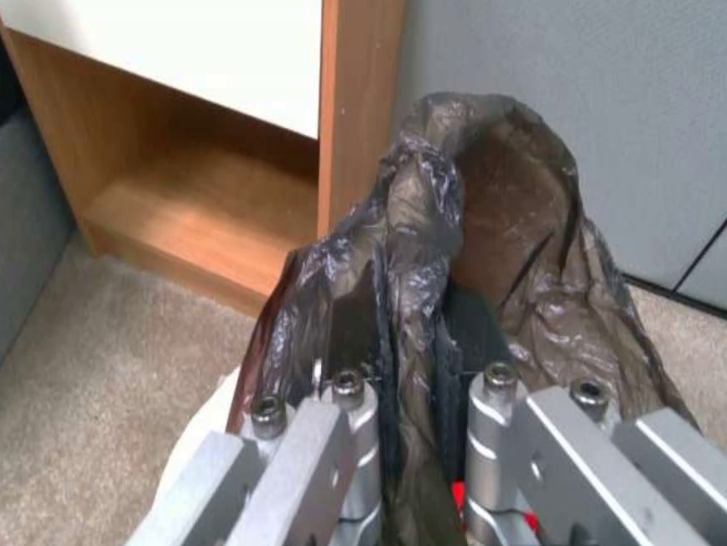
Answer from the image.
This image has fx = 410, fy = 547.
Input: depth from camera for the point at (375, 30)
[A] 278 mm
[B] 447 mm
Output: B
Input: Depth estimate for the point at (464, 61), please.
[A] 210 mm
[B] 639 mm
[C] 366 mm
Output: B
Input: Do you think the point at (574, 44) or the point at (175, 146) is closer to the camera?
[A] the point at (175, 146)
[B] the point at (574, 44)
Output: B
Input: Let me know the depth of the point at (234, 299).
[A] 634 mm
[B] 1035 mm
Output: A
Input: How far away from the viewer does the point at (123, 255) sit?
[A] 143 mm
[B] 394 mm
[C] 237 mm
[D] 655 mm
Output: D
